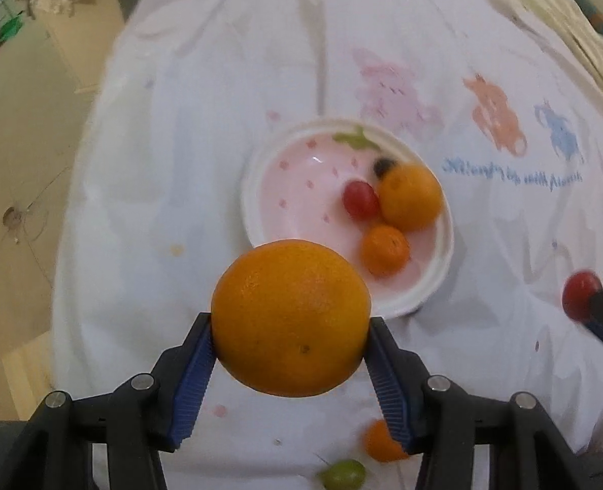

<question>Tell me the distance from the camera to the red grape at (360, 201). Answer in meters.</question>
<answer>0.269 metres.</answer>
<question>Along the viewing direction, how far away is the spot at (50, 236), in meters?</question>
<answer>0.704 metres.</answer>
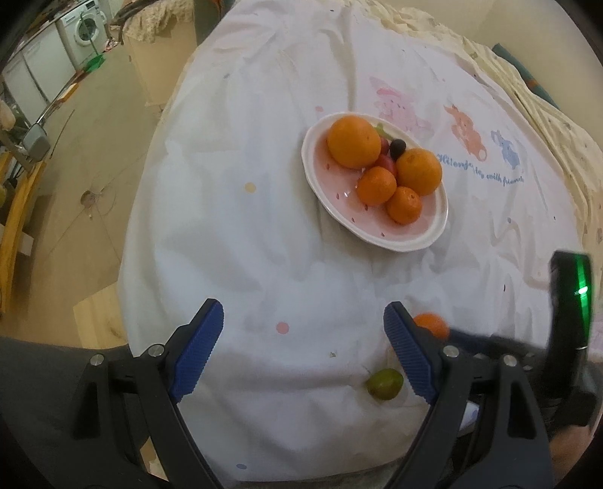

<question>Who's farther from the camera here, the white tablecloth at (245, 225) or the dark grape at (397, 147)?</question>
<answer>The dark grape.</answer>
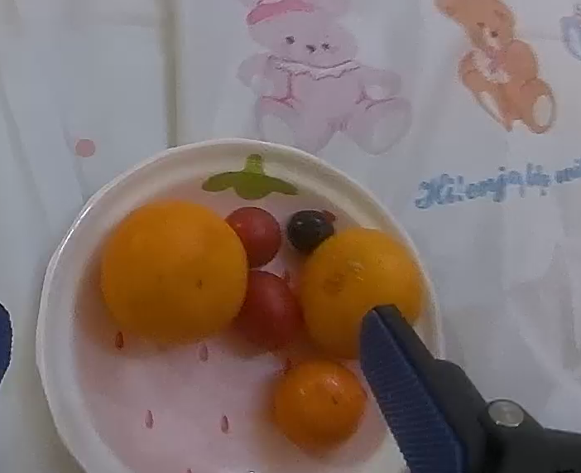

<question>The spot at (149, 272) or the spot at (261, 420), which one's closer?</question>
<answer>The spot at (149, 272).</answer>
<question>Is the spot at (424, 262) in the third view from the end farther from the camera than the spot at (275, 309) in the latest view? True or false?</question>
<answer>True.</answer>
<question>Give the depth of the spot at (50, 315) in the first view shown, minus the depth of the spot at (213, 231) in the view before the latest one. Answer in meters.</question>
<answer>0.459 metres.</answer>
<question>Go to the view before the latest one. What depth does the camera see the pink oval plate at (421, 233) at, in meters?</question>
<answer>0.240 metres.</answer>
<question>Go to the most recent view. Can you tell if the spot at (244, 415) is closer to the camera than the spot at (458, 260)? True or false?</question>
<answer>True.</answer>
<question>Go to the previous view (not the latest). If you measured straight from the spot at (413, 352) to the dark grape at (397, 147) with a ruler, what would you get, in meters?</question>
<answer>0.257 metres.</answer>
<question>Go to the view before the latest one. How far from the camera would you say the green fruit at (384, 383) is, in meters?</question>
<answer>0.160 metres.</answer>
